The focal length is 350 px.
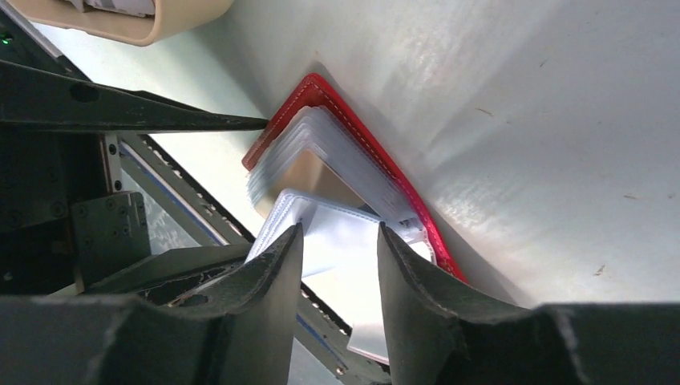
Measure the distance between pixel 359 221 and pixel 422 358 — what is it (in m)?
0.088

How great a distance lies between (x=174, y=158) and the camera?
0.316m

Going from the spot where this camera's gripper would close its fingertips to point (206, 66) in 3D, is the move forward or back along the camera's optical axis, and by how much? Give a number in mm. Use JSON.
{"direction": "forward", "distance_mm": 46}

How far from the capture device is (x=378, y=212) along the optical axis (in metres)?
0.148

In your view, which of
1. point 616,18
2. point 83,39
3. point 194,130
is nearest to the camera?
point 616,18

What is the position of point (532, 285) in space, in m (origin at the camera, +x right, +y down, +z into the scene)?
(0.080, 0.039, 0.144)

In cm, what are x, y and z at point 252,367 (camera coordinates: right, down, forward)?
(-1.7, 3.3, 6.5)

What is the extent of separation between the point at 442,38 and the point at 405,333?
3.41 inches

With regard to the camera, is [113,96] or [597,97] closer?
[597,97]

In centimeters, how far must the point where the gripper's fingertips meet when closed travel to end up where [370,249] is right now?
2.1

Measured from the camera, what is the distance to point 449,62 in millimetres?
110

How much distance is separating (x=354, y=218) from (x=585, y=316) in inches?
4.71

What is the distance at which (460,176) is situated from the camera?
0.438 ft

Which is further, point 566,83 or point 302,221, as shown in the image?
point 302,221

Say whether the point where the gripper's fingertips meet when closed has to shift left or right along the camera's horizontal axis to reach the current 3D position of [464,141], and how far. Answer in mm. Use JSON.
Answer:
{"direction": "right", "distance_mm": 45}

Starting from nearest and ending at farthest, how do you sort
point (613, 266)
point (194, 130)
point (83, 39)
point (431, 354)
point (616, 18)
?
point (431, 354)
point (616, 18)
point (613, 266)
point (194, 130)
point (83, 39)

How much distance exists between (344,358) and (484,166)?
280 millimetres

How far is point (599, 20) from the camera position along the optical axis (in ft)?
0.269

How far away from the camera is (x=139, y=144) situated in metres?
0.346

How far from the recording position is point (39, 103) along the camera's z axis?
0.122 metres

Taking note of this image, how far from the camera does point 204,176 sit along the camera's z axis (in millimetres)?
292

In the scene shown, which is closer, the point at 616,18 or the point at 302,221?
the point at 616,18

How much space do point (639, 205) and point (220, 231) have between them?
12.88 inches

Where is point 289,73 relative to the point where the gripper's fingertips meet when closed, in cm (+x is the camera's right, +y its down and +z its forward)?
(-2.3, -7.1, 0.8)

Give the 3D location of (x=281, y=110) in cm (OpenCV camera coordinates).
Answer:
(-3.0, -4.1, 17.2)

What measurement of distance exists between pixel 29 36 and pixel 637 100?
0.495 m

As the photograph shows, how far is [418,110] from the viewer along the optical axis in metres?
0.128
